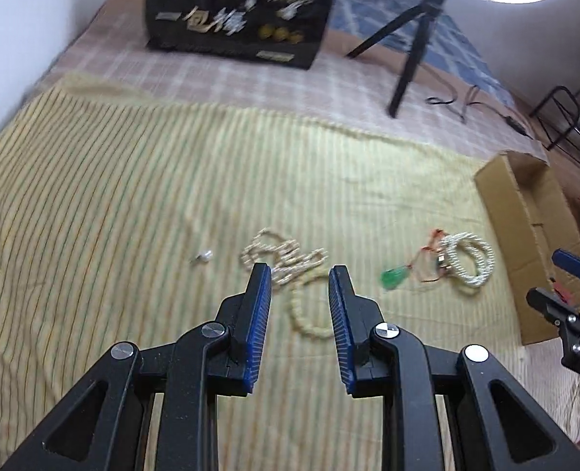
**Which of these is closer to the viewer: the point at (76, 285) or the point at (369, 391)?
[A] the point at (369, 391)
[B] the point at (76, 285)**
A

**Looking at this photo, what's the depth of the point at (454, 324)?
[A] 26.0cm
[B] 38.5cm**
A

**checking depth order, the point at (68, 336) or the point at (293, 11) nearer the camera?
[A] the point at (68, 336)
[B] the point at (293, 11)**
A

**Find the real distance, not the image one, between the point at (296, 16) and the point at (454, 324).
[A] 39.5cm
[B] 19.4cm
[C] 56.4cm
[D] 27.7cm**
A

